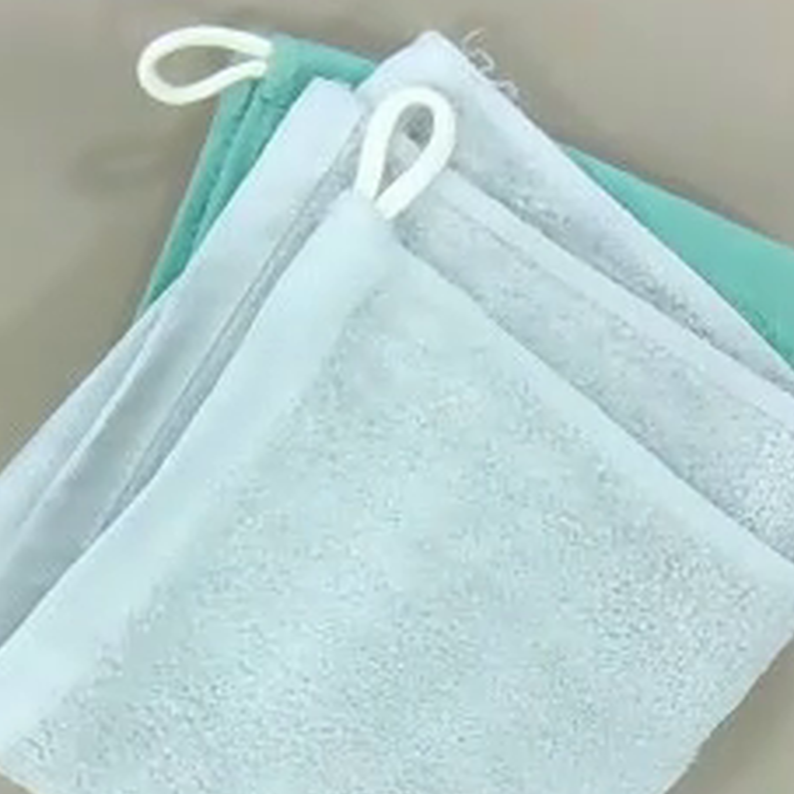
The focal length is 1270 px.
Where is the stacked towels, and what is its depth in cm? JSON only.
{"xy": [410, 617], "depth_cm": 30.3}
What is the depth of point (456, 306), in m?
0.304
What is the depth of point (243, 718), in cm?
30.3
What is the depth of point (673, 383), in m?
0.301
